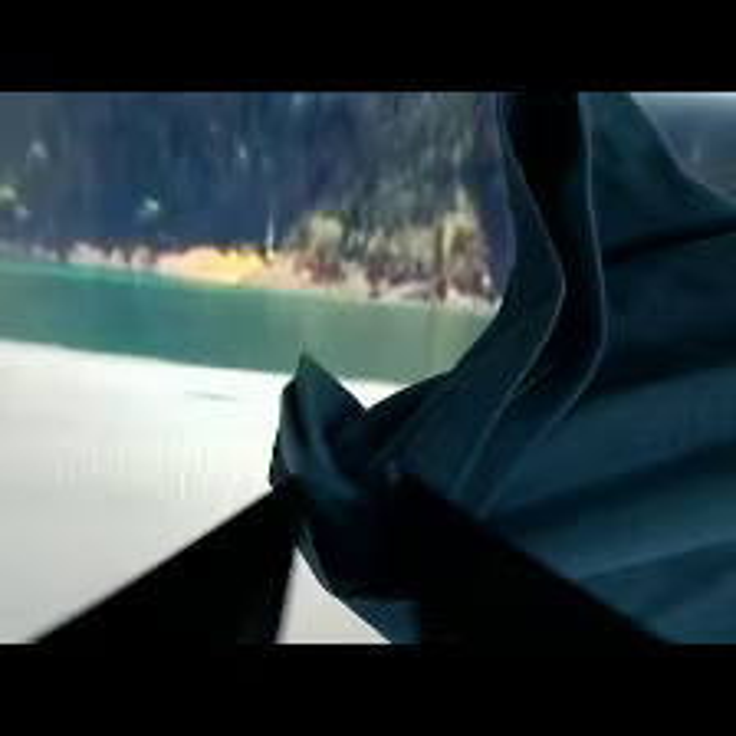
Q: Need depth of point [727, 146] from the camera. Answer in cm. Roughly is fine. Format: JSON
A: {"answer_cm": 24}
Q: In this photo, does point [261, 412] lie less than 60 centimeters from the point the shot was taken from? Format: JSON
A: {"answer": true}
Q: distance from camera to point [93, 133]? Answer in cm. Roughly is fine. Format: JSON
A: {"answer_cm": 24}
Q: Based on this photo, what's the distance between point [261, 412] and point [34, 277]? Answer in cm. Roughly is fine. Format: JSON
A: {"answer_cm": 9}
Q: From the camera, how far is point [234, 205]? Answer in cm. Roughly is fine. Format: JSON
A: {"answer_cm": 25}
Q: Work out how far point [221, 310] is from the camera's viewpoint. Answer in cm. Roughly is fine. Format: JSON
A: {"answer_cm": 26}
